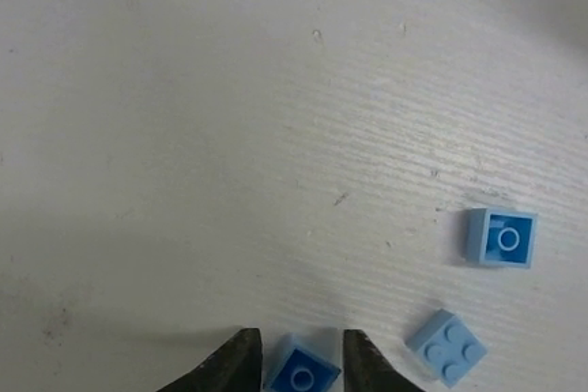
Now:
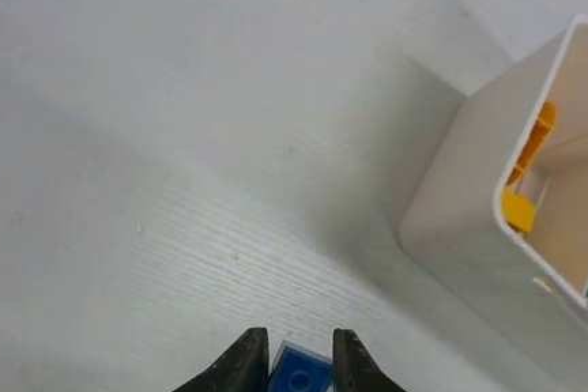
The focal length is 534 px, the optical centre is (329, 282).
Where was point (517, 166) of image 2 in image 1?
out of view
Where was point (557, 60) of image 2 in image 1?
out of view
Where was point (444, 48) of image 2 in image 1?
out of view
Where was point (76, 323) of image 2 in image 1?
[51, 179]
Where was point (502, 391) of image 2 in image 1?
out of view
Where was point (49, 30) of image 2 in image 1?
out of view
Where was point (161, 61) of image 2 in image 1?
out of view
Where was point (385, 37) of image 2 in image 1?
out of view
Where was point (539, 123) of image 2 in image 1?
out of view
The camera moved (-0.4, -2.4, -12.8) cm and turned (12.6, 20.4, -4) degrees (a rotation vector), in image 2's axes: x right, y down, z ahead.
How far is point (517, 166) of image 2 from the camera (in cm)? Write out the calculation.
In image 1: out of view, so can't triangulate
Estimated depth ≈ 32.9 cm
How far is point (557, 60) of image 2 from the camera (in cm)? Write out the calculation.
In image 1: out of view, so can't triangulate
Estimated depth ≈ 26.7 cm
